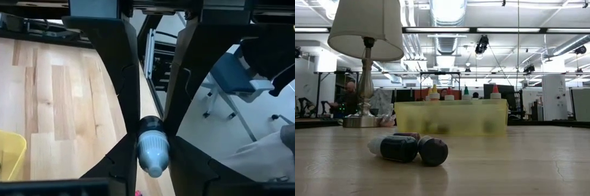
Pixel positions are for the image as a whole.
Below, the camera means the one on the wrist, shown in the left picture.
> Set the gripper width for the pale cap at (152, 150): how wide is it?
1.4 cm
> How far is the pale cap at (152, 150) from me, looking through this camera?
8.9 cm
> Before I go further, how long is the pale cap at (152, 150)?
2.3 cm
